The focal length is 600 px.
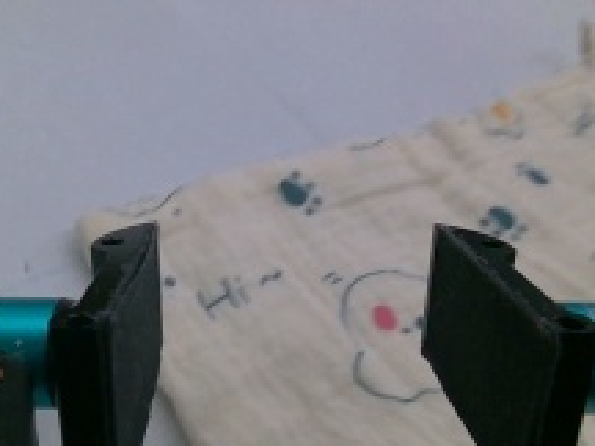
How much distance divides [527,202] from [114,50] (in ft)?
0.591

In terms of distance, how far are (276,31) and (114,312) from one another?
23.8cm

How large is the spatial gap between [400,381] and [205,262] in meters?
0.066

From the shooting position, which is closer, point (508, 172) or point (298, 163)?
point (298, 163)

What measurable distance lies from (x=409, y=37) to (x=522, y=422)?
283 millimetres

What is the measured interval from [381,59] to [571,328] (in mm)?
246

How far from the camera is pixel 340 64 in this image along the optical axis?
0.937 feet

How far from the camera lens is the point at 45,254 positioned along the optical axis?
15.9 centimetres

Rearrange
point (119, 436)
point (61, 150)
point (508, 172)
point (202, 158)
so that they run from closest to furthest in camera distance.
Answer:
1. point (119, 436)
2. point (61, 150)
3. point (202, 158)
4. point (508, 172)

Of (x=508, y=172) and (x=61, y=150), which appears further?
(x=508, y=172)

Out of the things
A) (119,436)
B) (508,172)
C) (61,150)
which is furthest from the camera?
(508,172)

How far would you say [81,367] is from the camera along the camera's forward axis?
6.9 centimetres

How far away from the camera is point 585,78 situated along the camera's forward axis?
37.2cm

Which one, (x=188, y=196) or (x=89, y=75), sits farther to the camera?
(x=89, y=75)

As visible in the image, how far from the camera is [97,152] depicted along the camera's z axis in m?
0.192

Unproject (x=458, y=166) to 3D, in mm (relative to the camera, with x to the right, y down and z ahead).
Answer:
(67, -24, 260)

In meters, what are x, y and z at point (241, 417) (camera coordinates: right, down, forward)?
(-0.014, 0.049, 0.148)

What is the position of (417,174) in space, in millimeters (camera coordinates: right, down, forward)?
(47, -19, 245)

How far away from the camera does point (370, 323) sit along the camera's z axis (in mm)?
184

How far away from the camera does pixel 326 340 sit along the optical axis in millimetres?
174

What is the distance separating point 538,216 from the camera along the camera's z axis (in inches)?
10.05

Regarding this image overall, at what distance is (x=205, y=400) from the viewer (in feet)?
0.483

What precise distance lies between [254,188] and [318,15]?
0.145 meters
